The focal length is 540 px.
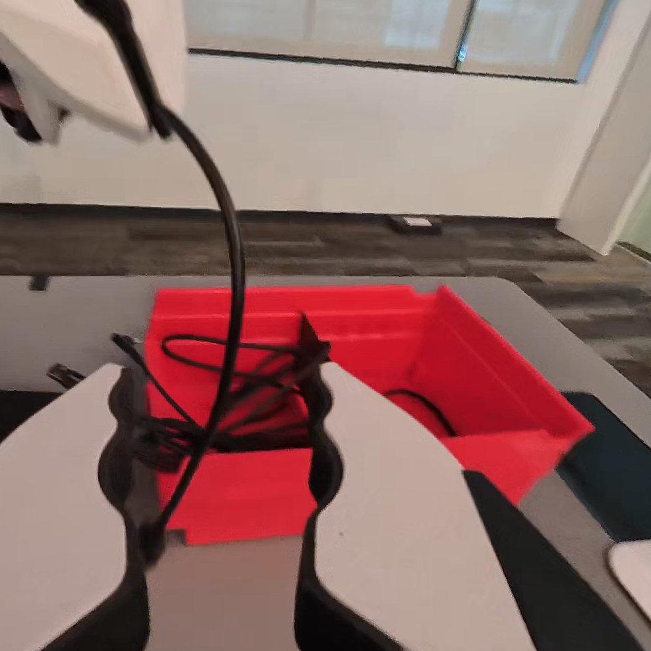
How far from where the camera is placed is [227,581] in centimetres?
34.3

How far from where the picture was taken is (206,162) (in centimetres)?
16.2

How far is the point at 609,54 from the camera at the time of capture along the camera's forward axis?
10.725ft

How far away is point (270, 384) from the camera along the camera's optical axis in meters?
0.486

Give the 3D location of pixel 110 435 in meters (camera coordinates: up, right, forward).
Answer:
(-0.021, -0.041, 0.094)

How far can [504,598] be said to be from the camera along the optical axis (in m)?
0.072

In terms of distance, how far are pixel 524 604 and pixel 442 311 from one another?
493mm

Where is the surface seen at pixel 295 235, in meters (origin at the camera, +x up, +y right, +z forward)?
(0.455, -0.192, 2.931)

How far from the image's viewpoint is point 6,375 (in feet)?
1.561

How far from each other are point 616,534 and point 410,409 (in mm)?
191

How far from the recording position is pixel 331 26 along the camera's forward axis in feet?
9.243

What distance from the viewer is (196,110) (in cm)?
268.5

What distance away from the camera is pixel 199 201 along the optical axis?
2.897m

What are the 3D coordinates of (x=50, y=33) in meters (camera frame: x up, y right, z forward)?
(0.073, -0.070, 0.136)

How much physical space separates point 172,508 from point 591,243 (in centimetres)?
360.1
